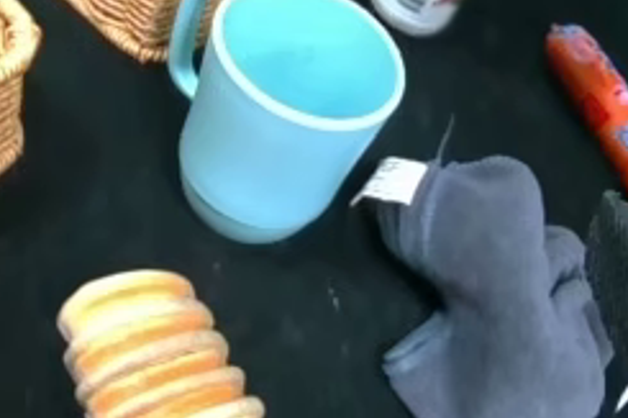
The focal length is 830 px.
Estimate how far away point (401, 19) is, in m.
0.485
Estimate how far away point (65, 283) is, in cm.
34.9
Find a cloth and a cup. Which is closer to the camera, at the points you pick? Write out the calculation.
Cloth: pixel (495, 370), depth ≈ 34.5 cm
Cup: pixel (290, 132), depth ≈ 31.2 cm
Depths: 31.2 < 34.5
Answer: cup
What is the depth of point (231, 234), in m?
0.380
